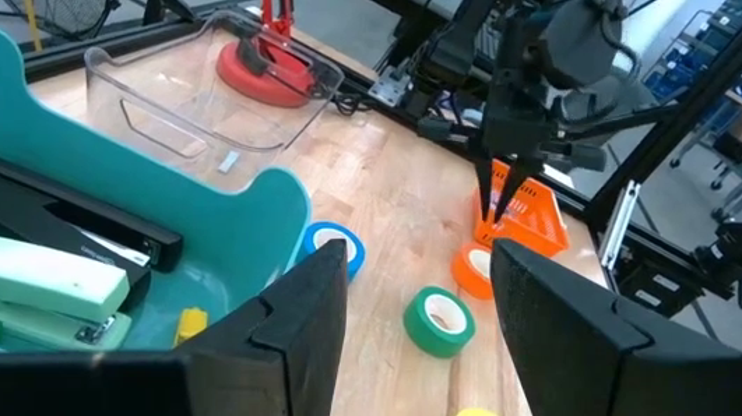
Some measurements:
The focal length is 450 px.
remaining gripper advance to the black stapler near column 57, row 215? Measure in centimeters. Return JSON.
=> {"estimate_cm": 19.0}
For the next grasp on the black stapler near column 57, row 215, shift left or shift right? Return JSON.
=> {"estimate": "left"}
